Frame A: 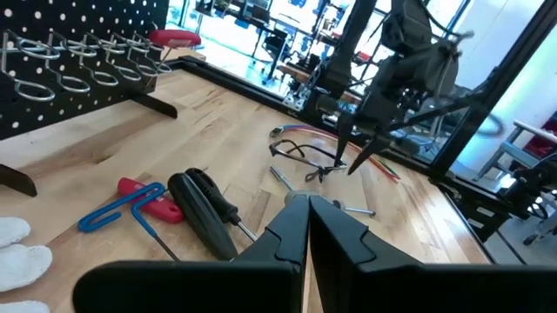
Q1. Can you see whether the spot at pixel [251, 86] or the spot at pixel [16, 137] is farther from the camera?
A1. the spot at pixel [251, 86]

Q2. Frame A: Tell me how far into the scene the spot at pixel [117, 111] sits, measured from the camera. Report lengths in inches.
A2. 15.0 in

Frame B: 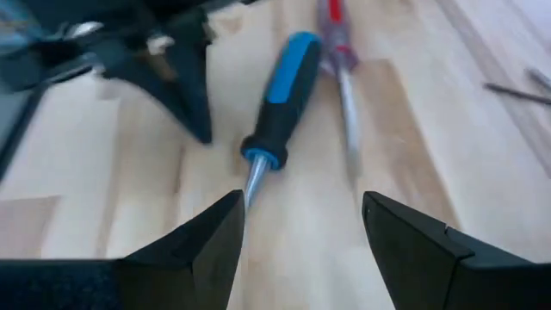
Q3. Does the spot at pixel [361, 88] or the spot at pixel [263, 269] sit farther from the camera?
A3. the spot at pixel [361, 88]

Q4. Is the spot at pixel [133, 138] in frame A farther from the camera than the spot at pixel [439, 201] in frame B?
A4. yes

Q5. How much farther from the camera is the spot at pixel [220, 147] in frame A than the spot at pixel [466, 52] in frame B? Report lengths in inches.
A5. 6.0 in

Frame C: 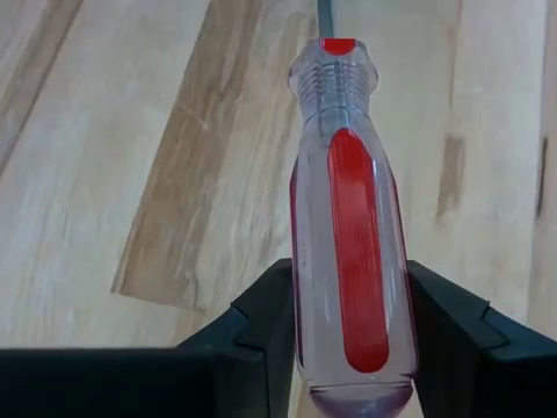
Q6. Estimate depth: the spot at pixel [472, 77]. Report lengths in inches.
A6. 7.2 in

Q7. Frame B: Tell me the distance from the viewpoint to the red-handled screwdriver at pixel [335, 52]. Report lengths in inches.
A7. 10.1 in

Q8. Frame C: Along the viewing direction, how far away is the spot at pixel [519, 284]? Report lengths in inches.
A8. 6.0 in

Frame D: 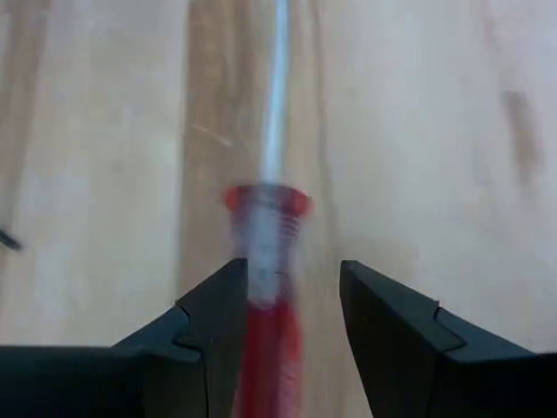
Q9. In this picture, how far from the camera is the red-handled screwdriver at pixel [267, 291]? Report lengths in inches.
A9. 5.4 in

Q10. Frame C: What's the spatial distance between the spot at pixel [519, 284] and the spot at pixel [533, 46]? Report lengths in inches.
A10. 4.9 in

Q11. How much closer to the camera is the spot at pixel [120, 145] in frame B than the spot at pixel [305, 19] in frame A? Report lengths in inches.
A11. 116.6 in

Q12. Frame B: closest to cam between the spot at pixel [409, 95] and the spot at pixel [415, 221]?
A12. the spot at pixel [415, 221]

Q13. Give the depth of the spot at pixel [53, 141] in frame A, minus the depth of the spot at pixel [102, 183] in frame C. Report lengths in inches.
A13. 4.1 in

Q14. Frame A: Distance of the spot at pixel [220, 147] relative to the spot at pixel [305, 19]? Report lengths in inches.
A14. 127.0 in

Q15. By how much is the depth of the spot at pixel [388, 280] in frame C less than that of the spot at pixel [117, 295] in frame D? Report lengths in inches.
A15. 2.4 in

